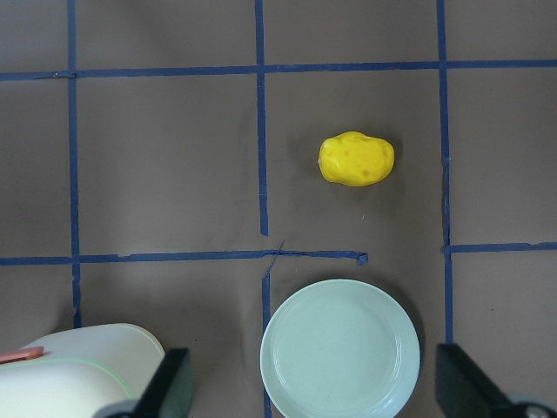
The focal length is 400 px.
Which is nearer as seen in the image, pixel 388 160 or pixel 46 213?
pixel 388 160

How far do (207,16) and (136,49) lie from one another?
10.1 cm

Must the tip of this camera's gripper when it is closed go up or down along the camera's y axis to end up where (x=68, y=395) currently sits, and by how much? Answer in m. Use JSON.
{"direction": "down", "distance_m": 0.106}

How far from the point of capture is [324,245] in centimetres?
52.8

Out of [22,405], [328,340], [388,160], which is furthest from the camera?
[328,340]

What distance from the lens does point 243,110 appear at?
52.5 centimetres

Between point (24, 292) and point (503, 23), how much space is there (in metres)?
0.717

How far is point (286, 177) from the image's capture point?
1.727ft

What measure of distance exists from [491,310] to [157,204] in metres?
0.458

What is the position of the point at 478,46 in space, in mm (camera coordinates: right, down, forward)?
(258, -211, 525)

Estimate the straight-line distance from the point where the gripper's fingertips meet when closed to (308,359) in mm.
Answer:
386

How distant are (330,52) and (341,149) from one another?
0.471 ft

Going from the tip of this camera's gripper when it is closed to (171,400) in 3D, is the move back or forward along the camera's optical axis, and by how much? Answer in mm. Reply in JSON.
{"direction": "back", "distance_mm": 38}

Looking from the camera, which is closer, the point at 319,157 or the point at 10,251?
the point at 319,157

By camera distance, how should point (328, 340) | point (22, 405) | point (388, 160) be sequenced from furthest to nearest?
point (328, 340)
point (388, 160)
point (22, 405)

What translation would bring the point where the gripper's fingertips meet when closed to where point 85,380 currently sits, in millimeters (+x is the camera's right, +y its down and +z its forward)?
(-185, 95, 199)

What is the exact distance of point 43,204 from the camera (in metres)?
0.525

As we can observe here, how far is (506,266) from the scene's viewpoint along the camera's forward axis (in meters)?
0.529

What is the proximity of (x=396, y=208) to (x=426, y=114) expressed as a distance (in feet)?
0.421

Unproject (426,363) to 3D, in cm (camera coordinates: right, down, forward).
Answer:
(19.1, 20.3, 53.1)

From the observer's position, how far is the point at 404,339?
514mm

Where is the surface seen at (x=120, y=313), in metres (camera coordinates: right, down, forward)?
(-0.209, 0.137, 0.528)

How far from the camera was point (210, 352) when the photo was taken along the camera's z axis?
0.530 metres

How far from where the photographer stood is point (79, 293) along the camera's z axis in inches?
20.78

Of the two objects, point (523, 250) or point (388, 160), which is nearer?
point (388, 160)

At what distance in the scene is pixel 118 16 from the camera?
522mm

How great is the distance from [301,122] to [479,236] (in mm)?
277
